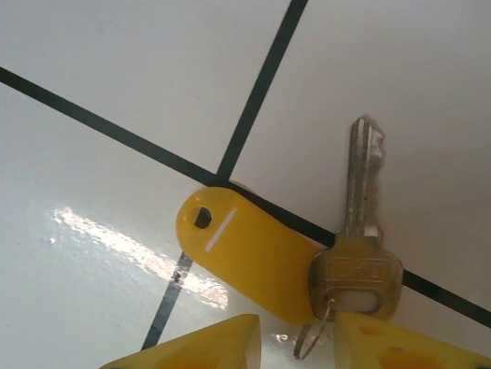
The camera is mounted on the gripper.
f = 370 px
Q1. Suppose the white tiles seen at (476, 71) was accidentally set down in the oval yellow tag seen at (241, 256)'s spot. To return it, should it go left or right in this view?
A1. right

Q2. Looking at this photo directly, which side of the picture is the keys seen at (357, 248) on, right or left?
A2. right

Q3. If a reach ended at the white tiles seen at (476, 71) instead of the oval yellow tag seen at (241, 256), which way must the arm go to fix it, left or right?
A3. left

